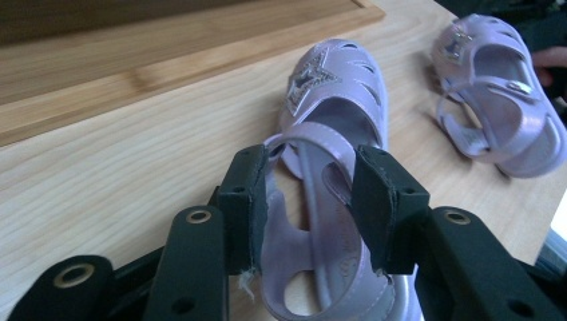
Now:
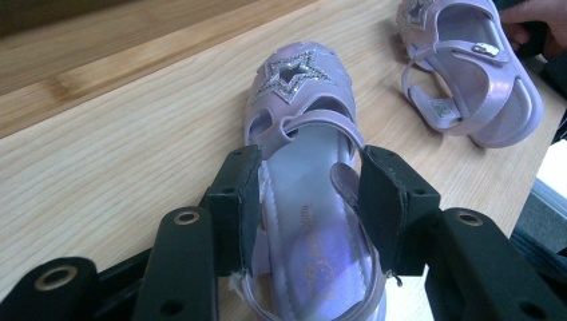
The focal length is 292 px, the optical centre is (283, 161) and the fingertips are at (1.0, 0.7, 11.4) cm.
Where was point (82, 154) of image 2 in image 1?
[153, 141]
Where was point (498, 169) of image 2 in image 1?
[523, 198]
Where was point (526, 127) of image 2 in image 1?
[552, 162]
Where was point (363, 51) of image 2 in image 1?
[399, 78]
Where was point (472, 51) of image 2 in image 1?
[507, 87]
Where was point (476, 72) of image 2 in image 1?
[508, 107]
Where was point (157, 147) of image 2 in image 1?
[219, 143]
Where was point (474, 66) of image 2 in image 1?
[507, 101]
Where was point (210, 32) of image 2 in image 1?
[266, 46]
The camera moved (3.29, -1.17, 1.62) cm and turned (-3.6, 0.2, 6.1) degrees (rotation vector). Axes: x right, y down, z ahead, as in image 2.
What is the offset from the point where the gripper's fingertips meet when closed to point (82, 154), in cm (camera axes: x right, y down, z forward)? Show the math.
In image 1: (153, 141)
Lens distortion: small
Without the rotation = (153, 141) rotated by (3.6, -0.2, -6.1) degrees = (149, 137)
Parallax in x = 149 - 82 = 67 px
Pixels from centre = 149 - 283 = -134 px
Depth = (focal length * move right - pixels from centre * move ahead) / parallax = (292 * 3.29 - (-134) * 1.62) / 67 = (960.68 - (-217.08)) / 67 = 1177.76 / 67 = 17.6 cm
Right of the camera ~ -12.3 cm
Down from the camera ~ -0.4 cm
Offset = (right, down, depth) - fingertips = (-12.3, -0.4, 17.6) - (1.0, 0.7, 11.4) = (-13.3, -1.1, 6.2) cm
Between the fingers? no
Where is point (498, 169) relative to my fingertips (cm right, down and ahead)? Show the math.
In image 1: (523, 198)
Lens distortion: small
Without the rotation = (523, 198) rotated by (3.6, -0.2, -6.1) degrees = (522, 154)
Parallax in x = 522 - 498 = 24 px
Pixels from centre = 522 - 283 = 239 px
Depth = (focal length * move right - pixels from centre * move ahead) / parallax = (292 * 3.29 - 239 * 1.62) / 24 = (960.68 - 387.18) / 24 = 573.5 / 24 = 23.9 cm
Right of the camera ~ 17.8 cm
Down from the camera ~ 0.7 cm
Offset = (right, down, depth) - fingertips = (17.8, 0.7, 23.9) - (1.0, 0.7, 11.4) = (16.8, 0.0, 12.5) cm
Between the fingers? no
